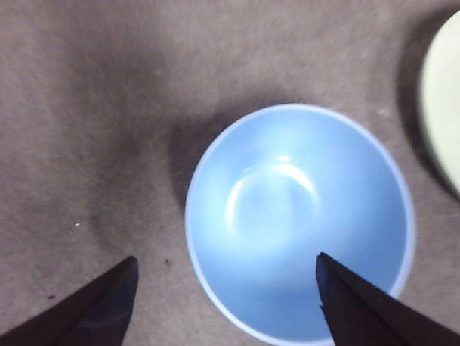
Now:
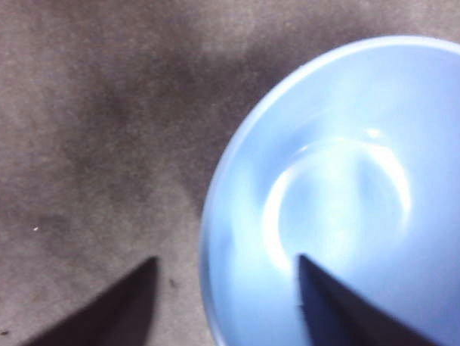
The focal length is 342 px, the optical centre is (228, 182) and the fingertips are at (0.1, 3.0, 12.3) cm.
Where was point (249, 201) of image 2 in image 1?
[217, 199]
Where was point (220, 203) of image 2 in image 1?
[197, 199]
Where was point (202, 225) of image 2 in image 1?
[186, 215]
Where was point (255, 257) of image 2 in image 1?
[222, 235]
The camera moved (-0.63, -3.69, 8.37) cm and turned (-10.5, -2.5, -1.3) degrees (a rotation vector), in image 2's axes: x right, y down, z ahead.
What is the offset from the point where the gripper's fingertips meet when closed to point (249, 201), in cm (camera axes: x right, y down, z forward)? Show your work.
Match in image 1: (217, 199)
Lens distortion: small
With the camera's turn undone = (217, 199) rotated by (10.5, 2.5, 1.3) degrees = (232, 136)
Parallax in y = 136 − 201 = -65 px
Pixels from centre = 136 − 182 = -46 px
Depth = (focal length × move down − pixels from centre × move ahead) ÷ parallax = (342 × (-3.69) − (-46) × 8.37) ÷ (-65) = (-1261.98 − (-385.02)) ÷ (-65) = -876.96 ÷ (-65) = 13.5 cm
Right of the camera = (x − centre x) × depth ÷ focal length = (249 − 228) × 13.5 ÷ 342 = 0.8 cm
Down from the camera = (y − centre y) × depth ÷ focal length = (201 − 182) × 13.5 ÷ 342 = 0.8 cm
From the fingertips = (right, down, depth) − fingertips = (0.8, 0.8, 13.5) − (0.1, 3.0, 12.3) = (0.7, -2.2, 1.2) cm
Would closing now pinch that exact spot? no
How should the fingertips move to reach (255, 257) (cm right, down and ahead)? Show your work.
Match in image 1: (222, 235)
Lens distortion: small
With the camera's turn undone = (222, 235) rotated by (10.5, 2.5, 1.3) degrees = (236, 172)
Parallax in y = 172 − 257 = -85 px
Pixels from centre = 172 − 182 = -10 px
Depth = (focal length × move down − pixels from centre × move ahead) ÷ parallax = (342 × (-3.69) − (-10) × 8.37) ÷ (-85) = (-1261.98 − (-83.7)) ÷ (-85) = -1178.28 ÷ (-85) = 13.9 cm
Right of the camera = (x − centre x) × depth ÷ focal length = (255 − 228) × 13.9 ÷ 342 = 1.1 cm
Down from the camera = (y − centre y) × depth ÷ focal length = (257 − 182) × 13.9 ÷ 342 = 3.0 cm
From the fingertips = (right, down, depth) − fingertips = (1.1, 3.0, 13.9) − (0.1, 3.0, 12.3) = (1.0, 0.0, 1.6) cm
Would closing now pinch that exact spot? maybe
